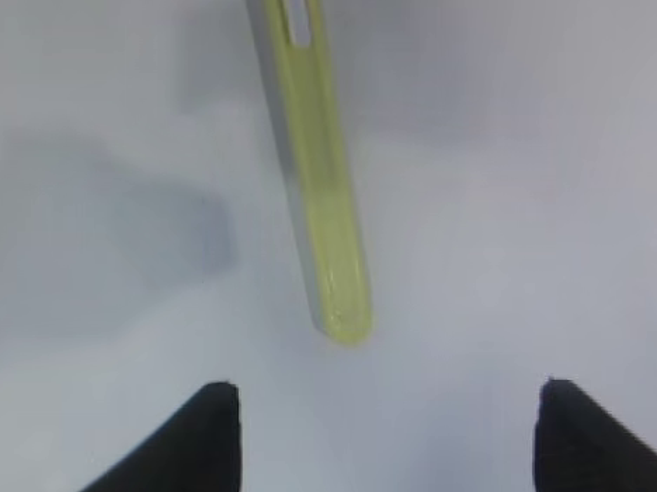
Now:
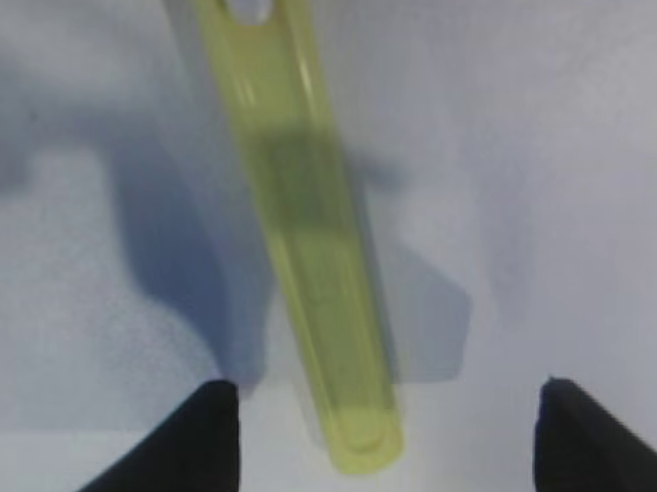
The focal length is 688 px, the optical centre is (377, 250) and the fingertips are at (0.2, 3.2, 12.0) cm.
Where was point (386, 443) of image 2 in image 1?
[362, 315]
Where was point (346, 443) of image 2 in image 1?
[333, 310]
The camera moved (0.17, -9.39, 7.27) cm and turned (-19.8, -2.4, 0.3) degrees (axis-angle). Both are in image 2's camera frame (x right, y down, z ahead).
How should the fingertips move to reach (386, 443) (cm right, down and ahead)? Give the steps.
In image 1: (362, 315)
Lens distortion: small
With the camera's turn undone = (362, 315) rotated by (19.8, 2.4, -0.3) degrees = (391, 73)
Parallax in y = 73 − 443 = -370 px
Pixels from centre = 73 − 250 = -177 px
Depth = (focal length × move down − pixels from centre × move ahead) / parallax = (688 × (-9.39) − (-177) × 7.27) / (-370) = (-6460.32 − (-1286.79)) / (-370) = -5173.53 / (-370) = 14.0 cm
Right of the camera = (x − centre x) × depth / focal length = (386 − 377) × 14.0 / 688 = 0.2 cm
Down from the camera = (y − centre y) × depth / focal length = (443 − 250) × 14.0 / 688 = 3.9 cm
Offset = (right, down, depth) − fingertips = (0.2, 3.9, 14.0) − (0.2, 3.2, 12.0) = (0.0, 0.7, 2.0) cm
Is that point where the fingertips would close? no
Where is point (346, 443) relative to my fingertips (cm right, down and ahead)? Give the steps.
In image 1: (333, 310)
Lens distortion: small
With the camera's turn undone = (333, 310) rotated by (19.8, 2.4, -0.3) degrees = (361, 68)
Parallax in y = 68 − 443 = -375 px
Pixels from centre = 68 − 250 = -182 px
Depth = (focal length × move down − pixels from centre × move ahead) / parallax = (688 × (-9.39) − (-182) × 7.27) / (-375) = (-6460.32 − (-1323.14)) / (-375) = -5137.18 / (-375) = 13.7 cm
Right of the camera = (x − centre x) × depth / focal length = (346 − 377) × 13.7 / 688 = -0.6 cm
Down from the camera = (y − centre y) × depth / focal length = (443 − 250) × 13.7 / 688 = 3.8 cm
Offset = (right, down, depth) − fingertips = (-0.6, 3.8, 13.7) − (0.2, 3.2, 12.0) = (-0.8, 0.6, 1.7) cm
Is that point where the fingertips would close? maybe
